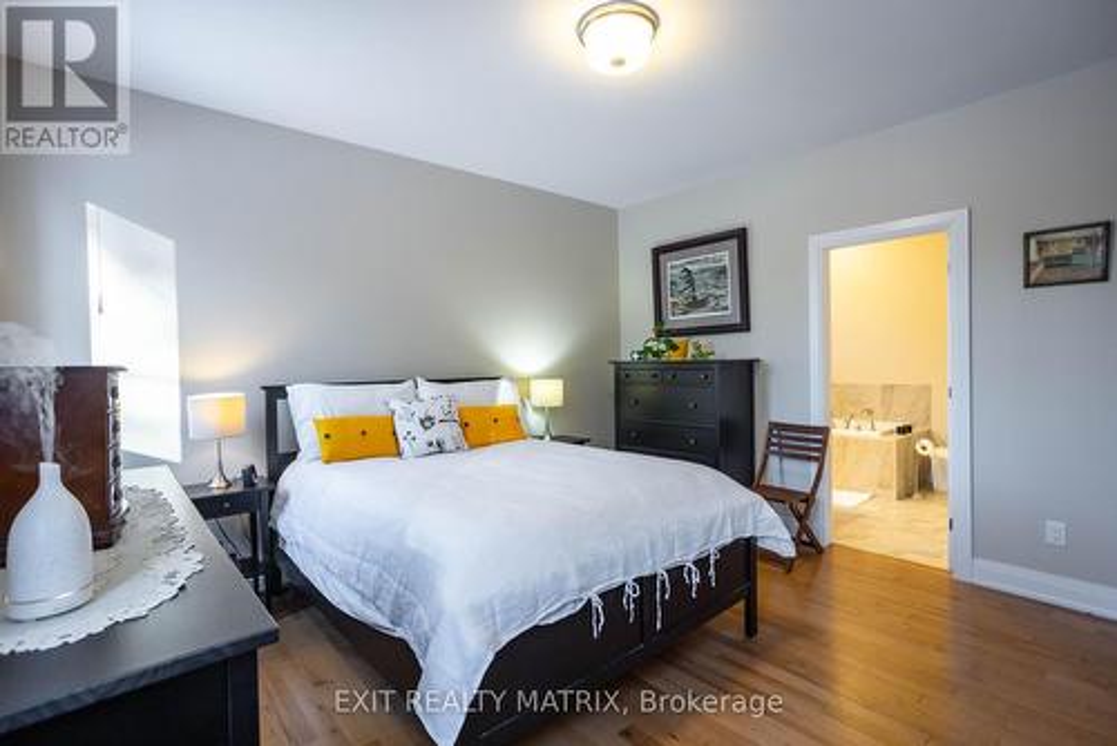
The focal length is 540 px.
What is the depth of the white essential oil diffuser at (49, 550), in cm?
78.9
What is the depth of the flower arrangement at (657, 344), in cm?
414.5
